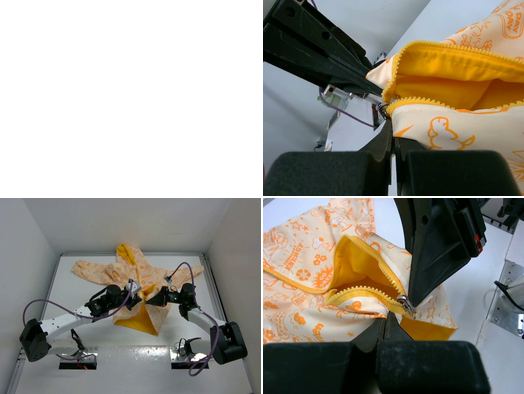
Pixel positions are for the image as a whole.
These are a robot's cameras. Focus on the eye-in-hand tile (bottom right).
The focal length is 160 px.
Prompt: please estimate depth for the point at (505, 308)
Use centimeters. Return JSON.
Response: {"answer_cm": 39.3}

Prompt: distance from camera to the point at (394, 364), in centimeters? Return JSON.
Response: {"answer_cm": 3.2}

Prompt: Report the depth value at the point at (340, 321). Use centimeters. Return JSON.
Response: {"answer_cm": 14.1}

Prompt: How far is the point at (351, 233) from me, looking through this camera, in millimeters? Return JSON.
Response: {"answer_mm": 400}

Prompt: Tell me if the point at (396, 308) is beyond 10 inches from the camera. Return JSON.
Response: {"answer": false}

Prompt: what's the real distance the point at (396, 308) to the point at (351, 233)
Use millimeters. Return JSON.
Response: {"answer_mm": 316}

